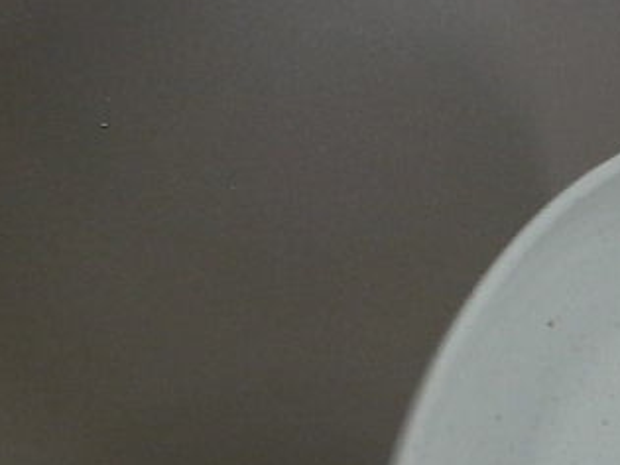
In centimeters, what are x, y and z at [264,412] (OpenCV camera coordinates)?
(-1.5, 6.1, 31.6)

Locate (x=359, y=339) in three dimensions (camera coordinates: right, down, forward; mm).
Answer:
(17, 38, 327)

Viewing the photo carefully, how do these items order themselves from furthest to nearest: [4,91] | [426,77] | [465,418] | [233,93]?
[426,77] > [233,93] > [4,91] > [465,418]

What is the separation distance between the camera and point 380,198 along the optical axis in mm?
333

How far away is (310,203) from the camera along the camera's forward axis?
12.80 inches

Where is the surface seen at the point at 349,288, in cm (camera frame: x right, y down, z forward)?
(1.4, 2.0, 32.7)

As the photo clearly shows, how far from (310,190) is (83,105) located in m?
0.083

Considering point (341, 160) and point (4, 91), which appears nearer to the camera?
point (4, 91)

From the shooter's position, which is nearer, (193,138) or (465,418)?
(465,418)

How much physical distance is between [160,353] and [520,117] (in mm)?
161

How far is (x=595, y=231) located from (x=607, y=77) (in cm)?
19.1

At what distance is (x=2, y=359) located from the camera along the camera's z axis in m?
0.295

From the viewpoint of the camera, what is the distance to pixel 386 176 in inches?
13.15

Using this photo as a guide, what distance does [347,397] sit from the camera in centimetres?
32.4

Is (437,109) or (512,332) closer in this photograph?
(512,332)

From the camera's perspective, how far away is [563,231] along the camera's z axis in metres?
0.186

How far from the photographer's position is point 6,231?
29.7 centimetres

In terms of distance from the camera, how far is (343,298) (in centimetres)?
32.7

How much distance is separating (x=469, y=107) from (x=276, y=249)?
9.2 centimetres

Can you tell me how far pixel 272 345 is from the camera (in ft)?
1.045

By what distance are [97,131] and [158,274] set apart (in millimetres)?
53

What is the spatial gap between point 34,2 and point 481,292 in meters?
0.197

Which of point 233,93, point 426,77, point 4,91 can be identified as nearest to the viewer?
point 4,91
